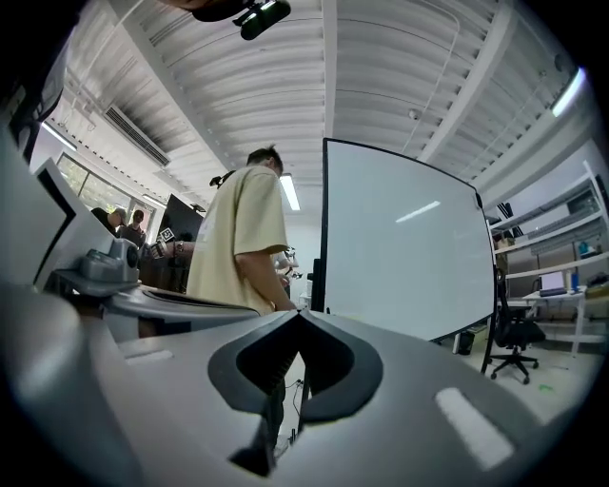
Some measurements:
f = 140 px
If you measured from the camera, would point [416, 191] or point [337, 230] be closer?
point [337, 230]
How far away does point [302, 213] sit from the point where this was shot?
3.69 meters
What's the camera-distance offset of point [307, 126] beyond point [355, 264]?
1.12 meters
